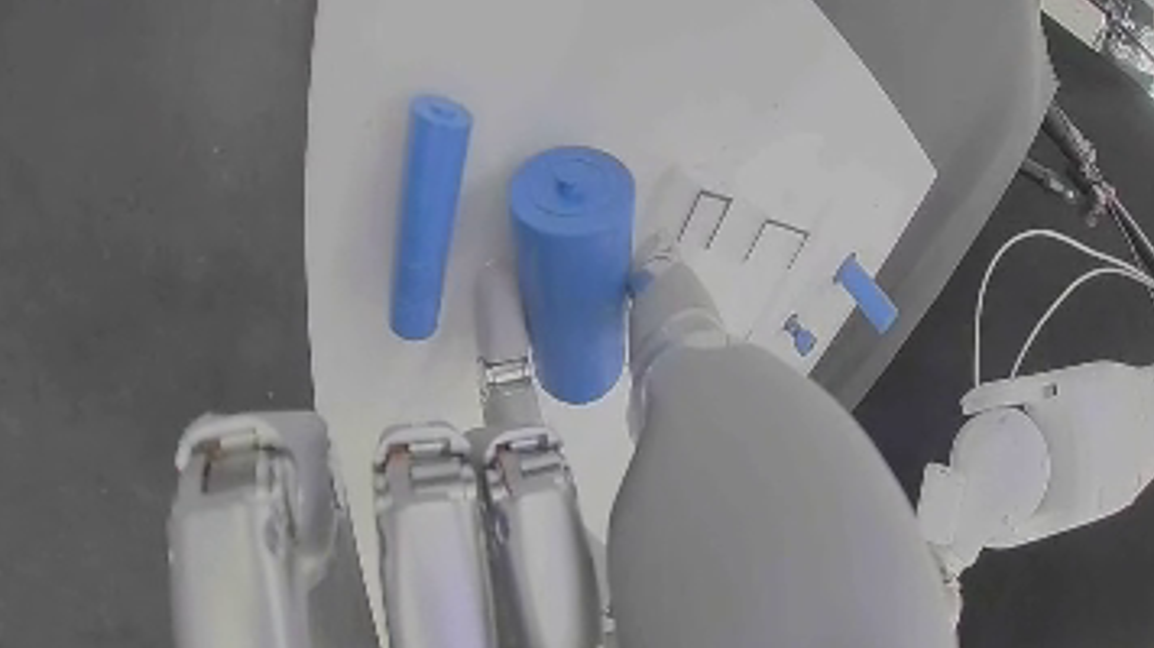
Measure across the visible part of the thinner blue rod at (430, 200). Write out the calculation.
Real span ≈ 5.1 cm
Endpoints: (415, 339), (442, 98)
Span in the image = √((442 − 415)² + (339 − 98)²) = 243 px
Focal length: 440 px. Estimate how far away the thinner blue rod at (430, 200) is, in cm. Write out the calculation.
Depth = focal length × real span / span in the image = 440 × 5.1 / 243 = 9.2 cm
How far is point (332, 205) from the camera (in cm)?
8.9
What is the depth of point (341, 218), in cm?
9.2
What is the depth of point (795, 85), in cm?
15.1
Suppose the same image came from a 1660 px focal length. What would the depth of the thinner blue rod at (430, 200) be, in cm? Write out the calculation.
Depth = focal length × real span / span in the image = 1660 × 5.1 / 243 = 34.8 cm
